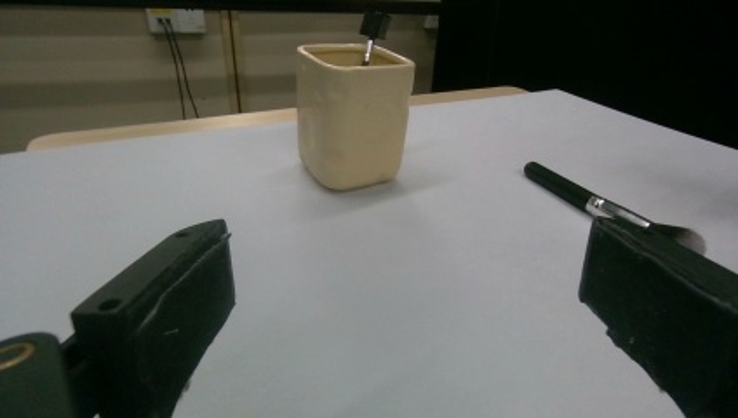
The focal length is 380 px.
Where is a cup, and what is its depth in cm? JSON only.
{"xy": [352, 96], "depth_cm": 28.4}
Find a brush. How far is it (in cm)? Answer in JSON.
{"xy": [580, 197], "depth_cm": 34.2}
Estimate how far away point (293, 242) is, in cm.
27.4
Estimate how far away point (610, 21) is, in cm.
103.6
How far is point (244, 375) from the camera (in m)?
0.186
